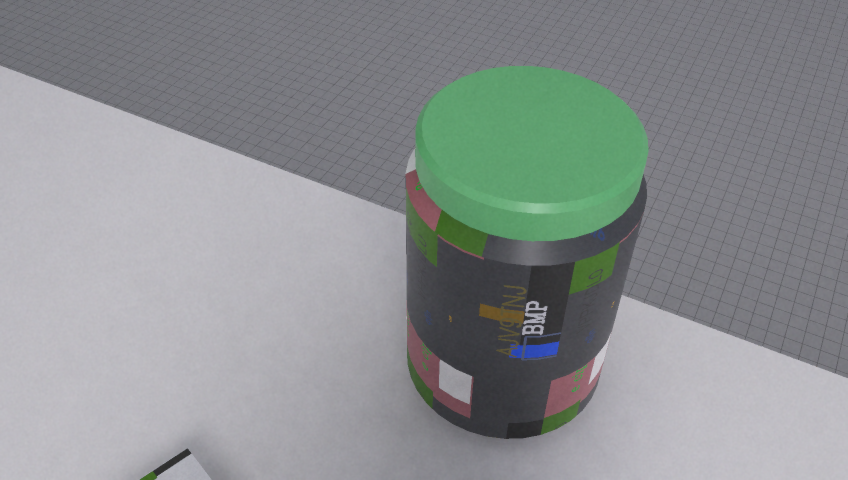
Q1. Exceeds 3.7 centimetres in width: the jar? (yes/no)
A1. yes

Q2. Measure longest side of the jar. Roughly is fine. Write numbers in words.
A2. thirteen centimetres

Q3. Please report the distance between the lens and the jar. Roughly is fine. Write numbers in words.
A3. twenty-five centimetres

